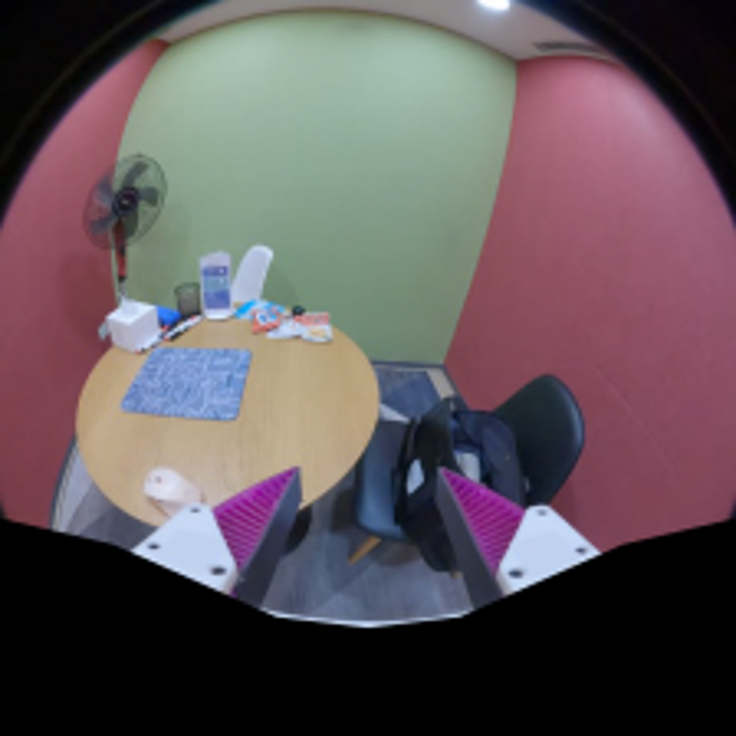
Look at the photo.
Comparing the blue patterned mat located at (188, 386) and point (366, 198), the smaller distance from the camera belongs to the blue patterned mat located at (188, 386).
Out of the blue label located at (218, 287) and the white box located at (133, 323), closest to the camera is the white box.
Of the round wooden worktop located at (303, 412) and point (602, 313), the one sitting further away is point (602, 313).
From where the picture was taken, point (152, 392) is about 0.507 metres away.
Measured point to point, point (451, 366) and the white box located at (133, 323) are 1.893 metres apart.
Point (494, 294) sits 1.521 metres from the camera.
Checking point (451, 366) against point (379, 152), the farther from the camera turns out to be point (451, 366).
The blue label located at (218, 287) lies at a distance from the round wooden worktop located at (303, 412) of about 0.498 metres.
